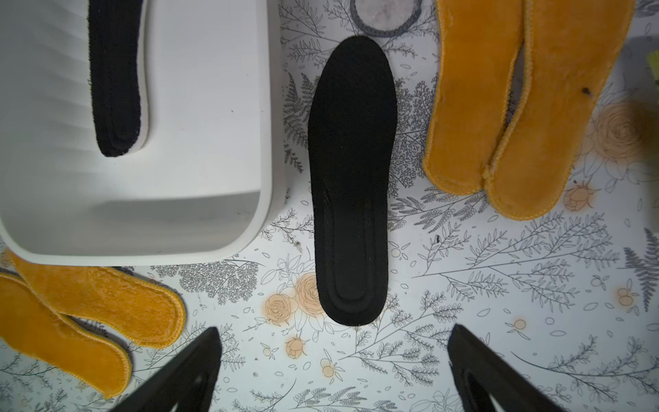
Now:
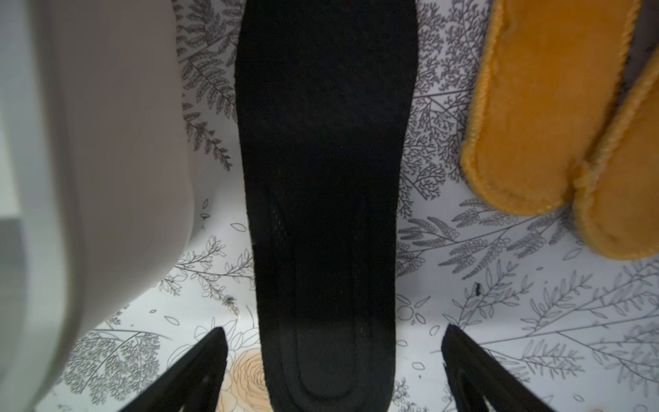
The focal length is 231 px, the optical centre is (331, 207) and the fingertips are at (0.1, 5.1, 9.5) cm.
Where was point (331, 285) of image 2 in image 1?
[353, 233]
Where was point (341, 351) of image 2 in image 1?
[358, 272]
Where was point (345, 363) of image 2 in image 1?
[360, 279]
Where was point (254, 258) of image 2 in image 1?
[313, 219]
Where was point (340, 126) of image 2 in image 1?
[358, 150]
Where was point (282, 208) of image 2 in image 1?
[328, 192]
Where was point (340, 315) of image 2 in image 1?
[358, 250]
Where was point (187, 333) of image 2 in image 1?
[273, 262]
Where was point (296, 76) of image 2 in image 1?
[337, 126]
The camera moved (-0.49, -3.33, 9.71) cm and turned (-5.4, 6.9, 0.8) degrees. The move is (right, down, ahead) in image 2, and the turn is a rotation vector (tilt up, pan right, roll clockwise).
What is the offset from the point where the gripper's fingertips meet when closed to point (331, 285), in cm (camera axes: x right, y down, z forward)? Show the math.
In image 1: (353, 233)
Lens distortion: small
Corrected for the turn = (353, 233) rotated by (5.4, -6.9, -0.8) degrees = (325, 211)
Parallax in y = 211 - 285 = -74 px
Pixels from centre = 211 - 207 = 4 px
Depth = (focal length * move down - pixels from centre * move ahead) / parallax = (231 * (-3.33) - 4 * 9.71) / (-74) = (-769.23 - 38.84) / (-74) = -808.07 / (-74) = 10.9 cm
Right of the camera: about 0.0 cm
Down from the camera: about 3.4 cm
Offset = (right, down, depth) - fingertips = (0.0, 3.4, 10.9) - (0.1, 5.1, 9.5) = (-0.1, -1.7, 1.4) cm
Between the fingers? no
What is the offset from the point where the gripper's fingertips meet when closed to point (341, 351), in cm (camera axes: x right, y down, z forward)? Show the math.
In image 1: (358, 272)
Lens distortion: small
Corrected for the turn = (358, 272) rotated by (5.4, -6.9, -0.8) degrees = (330, 248)
Parallax in y = 248 - 351 = -103 px
Pixels from centre = 248 - 207 = 41 px
Depth = (focal length * move down - pixels from centre * move ahead) / parallax = (231 * (-3.33) - 41 * 9.71) / (-103) = (-769.23 - 398.11) / (-103) = -1167.34 / (-103) = 11.3 cm
Right of the camera: about 0.5 cm
Down from the camera: about 6.5 cm
Offset = (right, down, depth) - fingertips = (0.5, 6.5, 11.3) - (0.1, 5.1, 9.5) = (0.4, 1.4, 1.8) cm
Between the fingers? no
